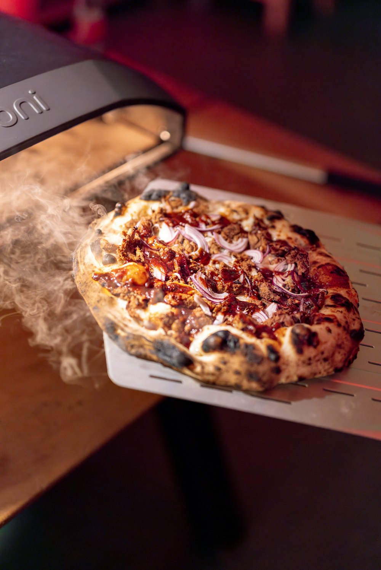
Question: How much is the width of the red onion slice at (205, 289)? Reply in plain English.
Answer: Something like 0.9 centimeters.

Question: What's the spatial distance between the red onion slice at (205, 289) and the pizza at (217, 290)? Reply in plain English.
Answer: Around 1.4 centimeters.

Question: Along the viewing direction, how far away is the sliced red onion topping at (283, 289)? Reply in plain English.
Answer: It's roughly 65.9 centimeters from the lens.

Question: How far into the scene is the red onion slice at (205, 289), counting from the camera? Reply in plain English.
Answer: 64.0 centimeters, roughly.

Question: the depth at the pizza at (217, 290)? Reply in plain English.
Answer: 64.8 centimeters.

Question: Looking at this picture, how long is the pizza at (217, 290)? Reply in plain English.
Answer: Approximately 29.1 centimeters.

